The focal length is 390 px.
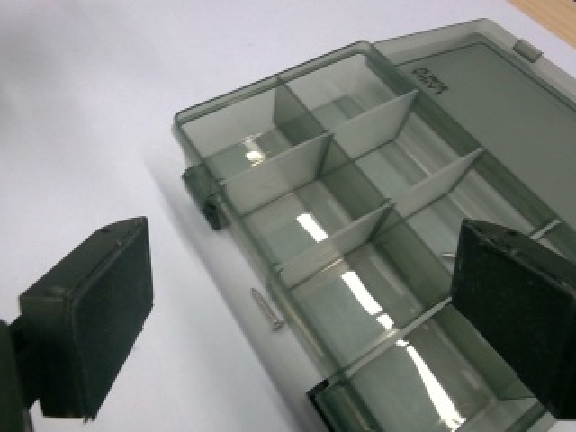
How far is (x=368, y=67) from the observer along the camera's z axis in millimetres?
247

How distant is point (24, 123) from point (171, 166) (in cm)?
10.1

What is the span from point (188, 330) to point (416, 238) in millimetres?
115

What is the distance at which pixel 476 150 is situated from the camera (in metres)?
0.200

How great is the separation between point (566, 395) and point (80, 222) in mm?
214

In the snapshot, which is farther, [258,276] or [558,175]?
[558,175]

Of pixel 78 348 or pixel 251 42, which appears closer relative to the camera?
pixel 78 348

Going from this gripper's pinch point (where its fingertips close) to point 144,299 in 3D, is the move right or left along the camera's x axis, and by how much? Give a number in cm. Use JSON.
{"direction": "left", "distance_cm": 3.5}

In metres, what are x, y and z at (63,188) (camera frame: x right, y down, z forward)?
(-0.128, -0.016, 0.217)

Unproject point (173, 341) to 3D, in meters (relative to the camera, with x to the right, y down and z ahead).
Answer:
(-0.055, 0.060, 0.183)

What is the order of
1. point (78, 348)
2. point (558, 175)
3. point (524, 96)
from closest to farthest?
1. point (78, 348)
2. point (558, 175)
3. point (524, 96)

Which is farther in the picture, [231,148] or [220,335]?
[231,148]

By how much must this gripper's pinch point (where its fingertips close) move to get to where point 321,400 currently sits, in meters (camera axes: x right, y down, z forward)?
(0.010, 0.064, 0.041)

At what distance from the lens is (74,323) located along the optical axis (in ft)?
0.197

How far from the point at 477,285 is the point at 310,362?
114 mm

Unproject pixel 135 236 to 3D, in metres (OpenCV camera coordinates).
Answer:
(-0.032, 0.004, 0.081)

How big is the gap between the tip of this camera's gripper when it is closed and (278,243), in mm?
100

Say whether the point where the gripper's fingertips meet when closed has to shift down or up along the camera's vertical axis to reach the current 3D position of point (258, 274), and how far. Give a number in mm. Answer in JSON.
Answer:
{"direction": "down", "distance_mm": 22}

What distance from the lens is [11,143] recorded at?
8.97 inches

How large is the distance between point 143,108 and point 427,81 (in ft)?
0.620

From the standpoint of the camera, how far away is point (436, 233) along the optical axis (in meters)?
0.224

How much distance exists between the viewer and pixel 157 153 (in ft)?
0.769

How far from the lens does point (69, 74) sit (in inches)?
10.24

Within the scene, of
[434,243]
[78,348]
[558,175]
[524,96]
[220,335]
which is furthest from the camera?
[524,96]

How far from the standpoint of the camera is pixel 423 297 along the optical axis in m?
0.196

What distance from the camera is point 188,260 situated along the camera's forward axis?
20.3 cm

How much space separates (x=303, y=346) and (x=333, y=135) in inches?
4.10
